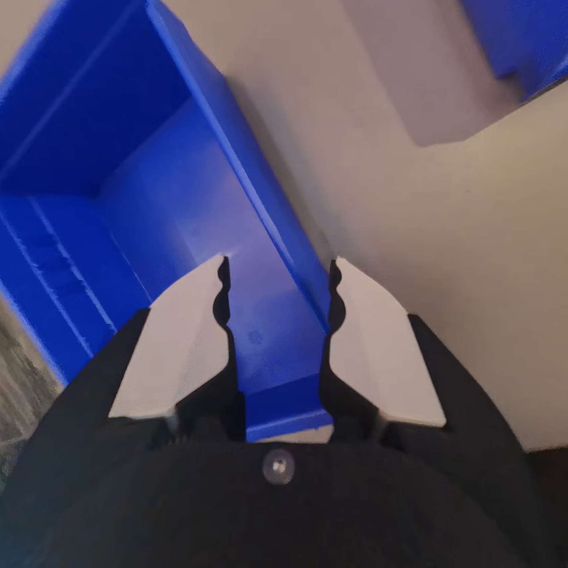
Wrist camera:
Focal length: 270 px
Depth of the point at (556, 508) from the viewer? Give it in inches. 11.4
Give the depth of the point at (408, 408) relative to the camera. Give it in inches. 2.5
From the camera's viewpoint, is the point at (416, 16) closer in than the point at (235, 309)? yes
Need to know how much deeper the point at (180, 250) is than the point at (156, 498). Give it in inches. 8.6
Where along the depth axis is the point at (343, 313), counting from the camera? Give it in inches. 3.6
The point at (156, 498) and the point at (343, 313): distance? Give it in inches. 2.7
How long would a straight line from the point at (416, 16) to the point at (180, 250) be? Give it in inches. 9.7
